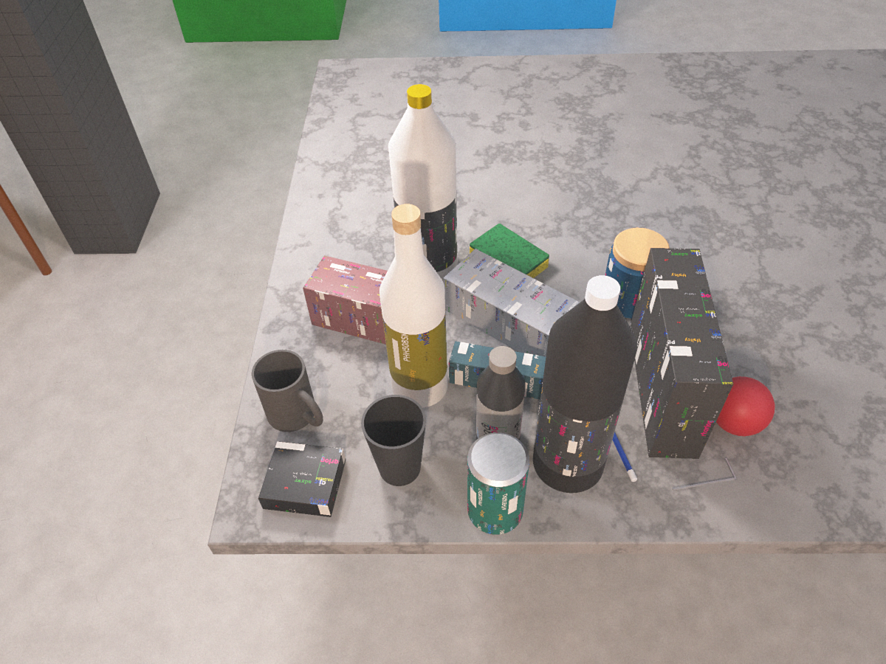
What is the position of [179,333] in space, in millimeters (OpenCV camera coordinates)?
(-691, 3, 1926)

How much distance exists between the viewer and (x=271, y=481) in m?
0.88

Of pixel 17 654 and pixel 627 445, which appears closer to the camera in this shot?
pixel 627 445

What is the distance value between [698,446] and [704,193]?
529 millimetres

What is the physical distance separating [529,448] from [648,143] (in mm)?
691

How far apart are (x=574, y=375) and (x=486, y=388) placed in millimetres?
143

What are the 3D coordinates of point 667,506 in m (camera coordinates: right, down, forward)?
(0.266, 0.207, 0.871)

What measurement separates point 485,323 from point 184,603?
0.90 metres

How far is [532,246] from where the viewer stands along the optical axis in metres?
1.13

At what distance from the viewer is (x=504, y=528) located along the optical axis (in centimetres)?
83.9

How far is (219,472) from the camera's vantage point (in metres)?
1.65

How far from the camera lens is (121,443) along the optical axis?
170.8cm

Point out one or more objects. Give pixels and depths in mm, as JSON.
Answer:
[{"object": "box", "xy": [346, 298], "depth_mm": 996}]

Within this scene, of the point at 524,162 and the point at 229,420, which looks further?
the point at 229,420

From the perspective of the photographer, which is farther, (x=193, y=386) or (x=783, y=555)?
(x=193, y=386)

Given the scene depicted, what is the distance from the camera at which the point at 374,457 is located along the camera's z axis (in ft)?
2.80

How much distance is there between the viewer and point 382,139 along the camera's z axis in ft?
4.48

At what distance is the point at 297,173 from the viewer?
1306mm
